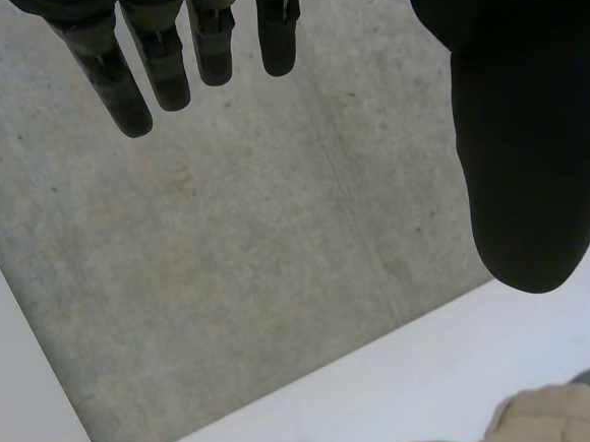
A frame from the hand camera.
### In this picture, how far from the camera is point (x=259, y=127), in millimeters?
683 millimeters

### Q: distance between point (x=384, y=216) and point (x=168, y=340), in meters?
0.435 meters

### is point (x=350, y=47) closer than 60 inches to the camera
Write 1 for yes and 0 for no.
1

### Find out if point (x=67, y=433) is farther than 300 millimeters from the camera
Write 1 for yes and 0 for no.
1

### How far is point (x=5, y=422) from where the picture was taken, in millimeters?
491 millimeters

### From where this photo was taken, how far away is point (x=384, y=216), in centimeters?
73.0 centimeters

